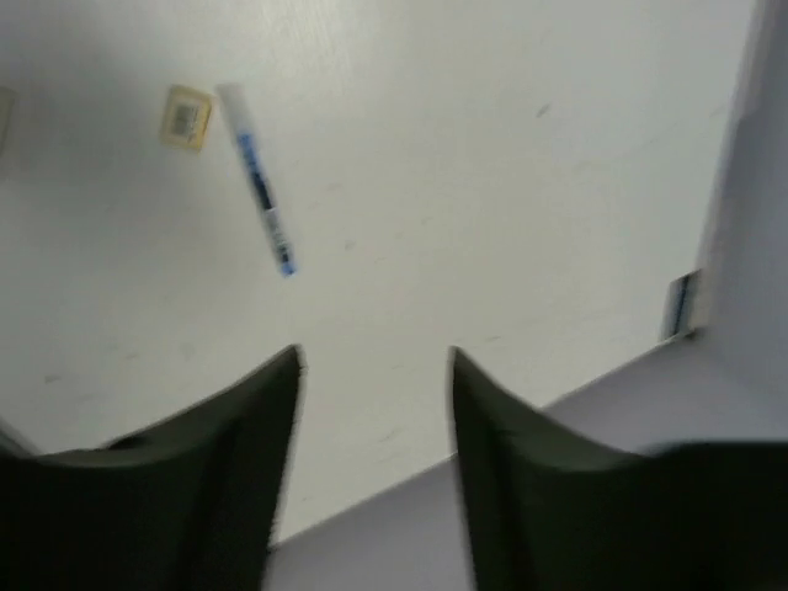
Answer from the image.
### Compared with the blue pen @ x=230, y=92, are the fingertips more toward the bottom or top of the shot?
The fingertips are nearer the bottom of the shot than the blue pen @ x=230, y=92.

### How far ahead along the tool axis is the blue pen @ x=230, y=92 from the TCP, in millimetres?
208 mm from the fingertips.

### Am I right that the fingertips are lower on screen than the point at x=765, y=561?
No.

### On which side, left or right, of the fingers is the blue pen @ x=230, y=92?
I'm going with left.

